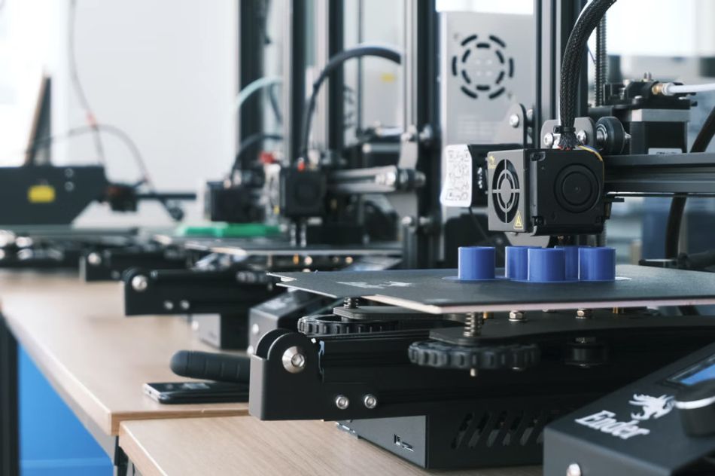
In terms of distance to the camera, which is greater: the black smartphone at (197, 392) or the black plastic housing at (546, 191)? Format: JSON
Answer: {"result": "black smartphone"}
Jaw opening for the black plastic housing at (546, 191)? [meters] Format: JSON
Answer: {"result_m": 0.05}
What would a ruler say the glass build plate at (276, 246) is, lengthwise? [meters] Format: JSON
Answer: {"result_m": 0.22}
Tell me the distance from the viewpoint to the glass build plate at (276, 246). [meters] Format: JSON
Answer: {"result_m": 1.42}
